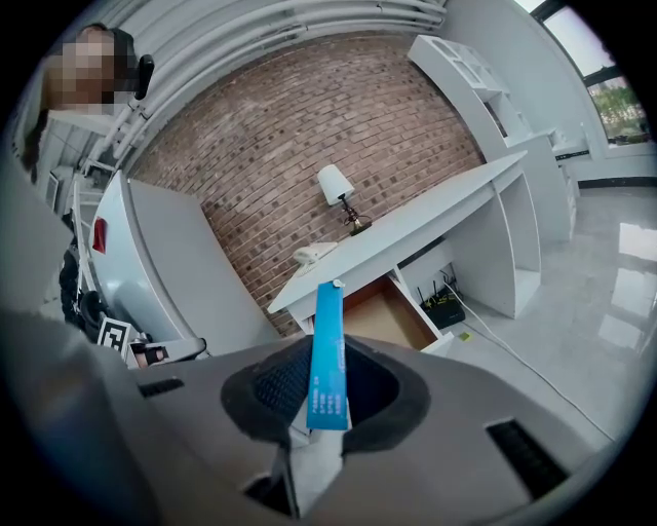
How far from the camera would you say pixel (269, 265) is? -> 0.936 meters
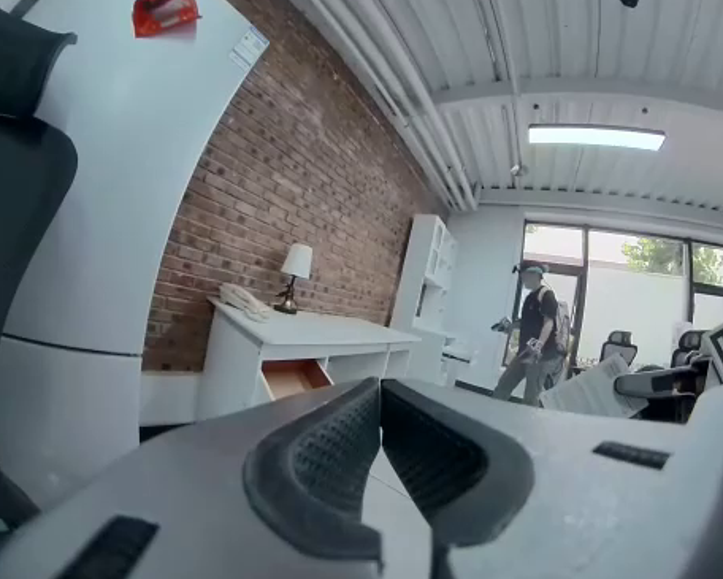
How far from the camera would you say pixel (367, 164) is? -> 1.746 meters
